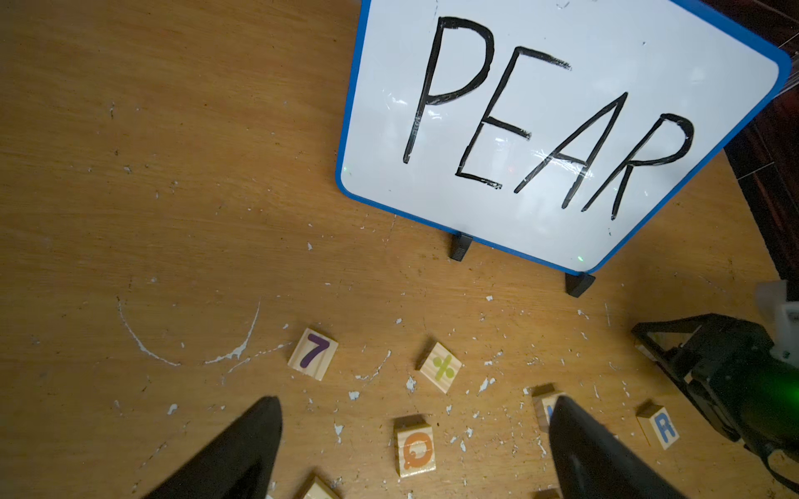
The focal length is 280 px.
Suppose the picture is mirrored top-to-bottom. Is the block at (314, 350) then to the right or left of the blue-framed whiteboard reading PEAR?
left
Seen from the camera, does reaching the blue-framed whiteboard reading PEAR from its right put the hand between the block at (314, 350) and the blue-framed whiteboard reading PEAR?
no
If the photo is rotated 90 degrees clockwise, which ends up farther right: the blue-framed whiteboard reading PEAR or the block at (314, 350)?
the blue-framed whiteboard reading PEAR
